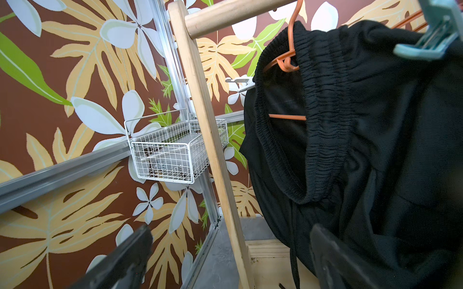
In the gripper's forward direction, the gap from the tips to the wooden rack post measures 8.3 in.
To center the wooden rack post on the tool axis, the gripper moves 0.2 in left and 5.4 in up.
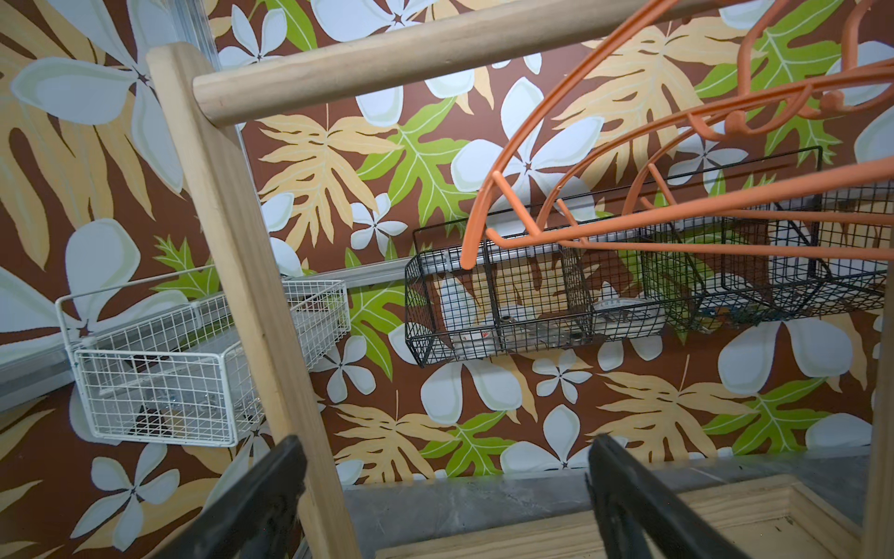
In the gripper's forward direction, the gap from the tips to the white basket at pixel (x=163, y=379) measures 6.4 in.
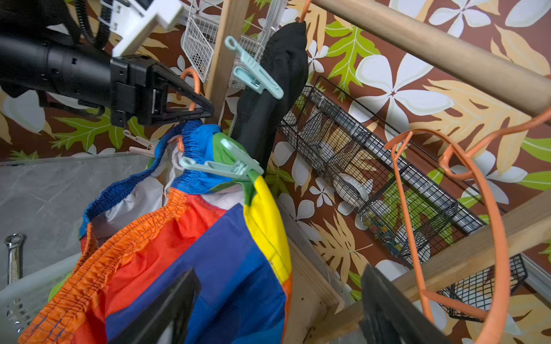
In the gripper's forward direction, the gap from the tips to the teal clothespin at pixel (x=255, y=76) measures 6.6 in.
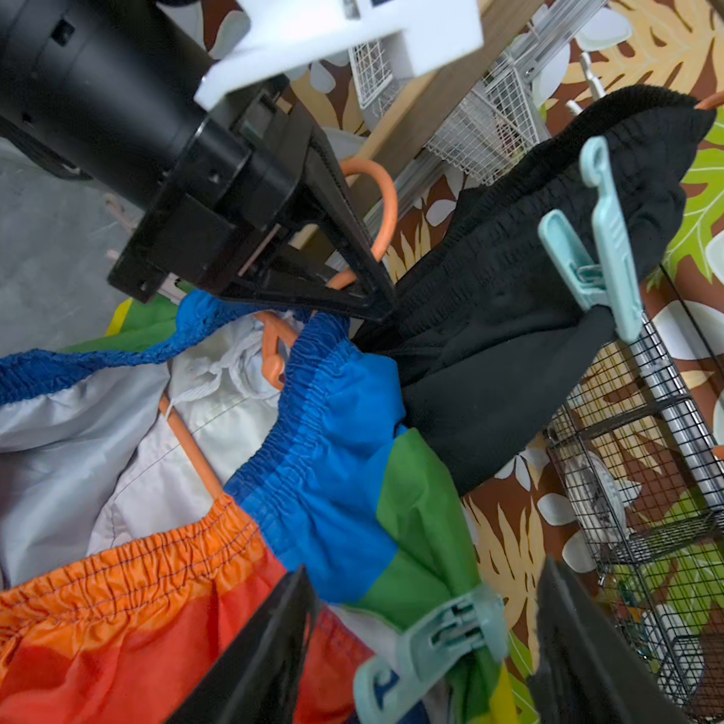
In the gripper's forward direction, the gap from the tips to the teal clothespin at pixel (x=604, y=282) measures 3.6 in.
